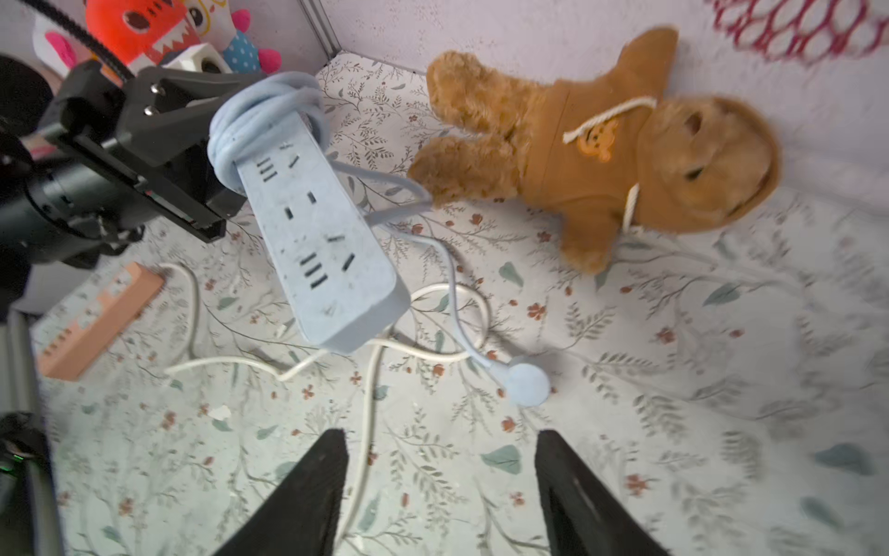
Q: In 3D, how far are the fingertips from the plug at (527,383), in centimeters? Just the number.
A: 18.6
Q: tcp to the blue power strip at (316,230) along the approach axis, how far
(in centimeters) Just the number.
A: 6.9
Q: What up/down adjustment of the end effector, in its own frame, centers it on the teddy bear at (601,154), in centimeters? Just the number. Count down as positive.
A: -5.1
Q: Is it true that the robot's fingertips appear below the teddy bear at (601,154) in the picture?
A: yes
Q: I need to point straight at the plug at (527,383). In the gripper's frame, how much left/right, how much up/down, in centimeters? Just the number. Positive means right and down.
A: [7.1, 10.8]
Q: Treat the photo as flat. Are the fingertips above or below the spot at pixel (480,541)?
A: above
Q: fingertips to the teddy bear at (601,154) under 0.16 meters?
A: no
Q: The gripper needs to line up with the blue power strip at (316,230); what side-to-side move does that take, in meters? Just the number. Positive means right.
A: -0.057
